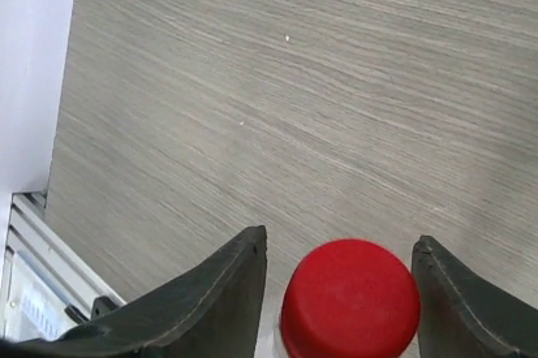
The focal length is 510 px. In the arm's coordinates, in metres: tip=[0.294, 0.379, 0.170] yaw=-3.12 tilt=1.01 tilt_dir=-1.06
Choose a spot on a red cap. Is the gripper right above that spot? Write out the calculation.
Red cap: pixel (351, 307)
Spot straight below the gripper: (508, 210)
Error right in the picture: about 0.024 m, after correcting for the viewing angle (in raw pixels, the point is left of the landing spot)
Error up in the picture: about -0.009 m
Picture right, in the arm's axes = (cos(yaw), sin(yaw)) = (cos(-3.12), sin(-3.12)) = (-1.000, -0.022)
Picture up, in the arm's axes = (-sin(yaw), cos(yaw)) = (0.022, -1.000)
Move = error right * picture right + error up * picture up = 0.024 * (-1.000, -0.022) + (-0.009) * (0.022, -1.000) = (-0.024, 0.008) m
Goal = tip + move = (0.294, 0.379) + (-0.024, 0.008) = (0.270, 0.387) m
Length of the move = sqrt((-0.024)^2 + 0.008^2) = 0.025 m
Lined up (within 0.02 m)? 0.025 >= 0.02, so no
